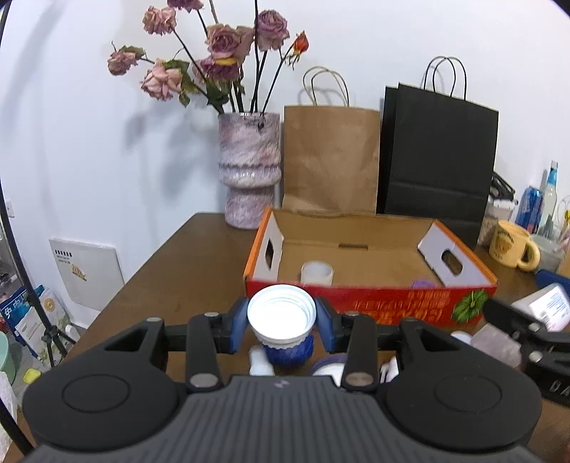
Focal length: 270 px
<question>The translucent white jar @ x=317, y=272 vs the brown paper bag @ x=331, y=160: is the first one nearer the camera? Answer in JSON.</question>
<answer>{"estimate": true}</answer>
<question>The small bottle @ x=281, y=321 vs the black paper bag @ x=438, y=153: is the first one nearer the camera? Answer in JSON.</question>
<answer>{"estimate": true}</answer>
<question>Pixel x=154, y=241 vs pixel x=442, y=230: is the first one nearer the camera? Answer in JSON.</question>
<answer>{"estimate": false}</answer>
